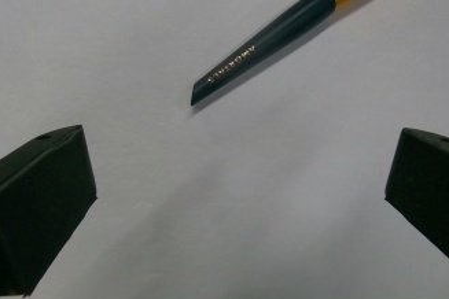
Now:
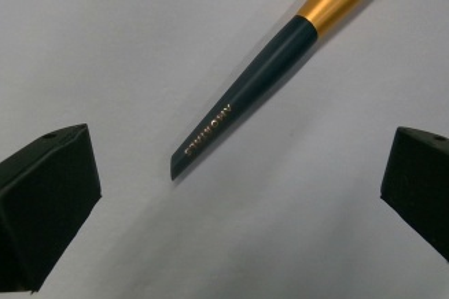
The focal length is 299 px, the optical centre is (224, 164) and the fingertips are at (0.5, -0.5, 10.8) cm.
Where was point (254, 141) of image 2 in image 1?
[270, 88]
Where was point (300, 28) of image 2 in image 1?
out of view
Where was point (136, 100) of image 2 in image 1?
[169, 38]
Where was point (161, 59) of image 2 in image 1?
[196, 9]
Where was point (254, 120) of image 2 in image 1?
[273, 70]
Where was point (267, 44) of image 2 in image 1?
[292, 6]
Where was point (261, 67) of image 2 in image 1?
[285, 21]
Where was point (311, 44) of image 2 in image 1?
[328, 13]
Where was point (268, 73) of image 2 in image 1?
[291, 26]
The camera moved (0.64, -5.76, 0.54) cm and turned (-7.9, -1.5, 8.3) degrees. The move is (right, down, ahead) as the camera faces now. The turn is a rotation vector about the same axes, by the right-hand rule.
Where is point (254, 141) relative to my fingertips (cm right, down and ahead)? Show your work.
Same point in image 1: (270, 88)
Lens distortion: small
With the camera's turn undone = (270, 88) rotated by (7.9, 1.5, -8.3) degrees = (265, 35)
Shift in y = 35 − 141 = -106 px
Pixels from centre = 35 − 164 = -129 px
Depth = (focal length × move down − pixels from centre × move ahead) ÷ shift = (299 × (-5.76) − (-129) × 0.54) ÷ (-106) = (-1722.24 − (-69.66)) ÷ (-106) = -1652.58 ÷ (-106) = 15.6 cm
Right of the camera = (x − centre x) × depth ÷ focal length = (254 − 224) × 15.6 ÷ 299 = 1.6 cm
Down from the camera = (y − centre y) × depth ÷ focal length = (141 − 164) × 15.6 ÷ 299 = -1.2 cm
Offset = (right, down, depth) − fingertips = (1.6, -1.2, 15.6) − (0.5, -0.5, 10.8) = (1.1, -0.7, 4.8) cm
Would closing now pinch that exact spot? no
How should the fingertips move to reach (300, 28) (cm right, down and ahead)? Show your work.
Same point in image 1: out of view, so can't triangulate
Estimated depth ≈ 14.2 cm
Right of the camera = (x − centre x) × depth ÷ focal length = (300 − 224) × 14.2 ÷ 299 = 3.6 cm
Down from the camera = (y − centre y) × depth ÷ focal length = (28 − 164) × 14.2 ÷ 299 = -6.5 cm
Offset = (right, down, depth) − fingertips = (3.6, -6.5, 14.2) − (0.5, -0.5, 10.8) = (3.1, -6.0, 3.4) cm
Would closing now pinch that exact spot? no
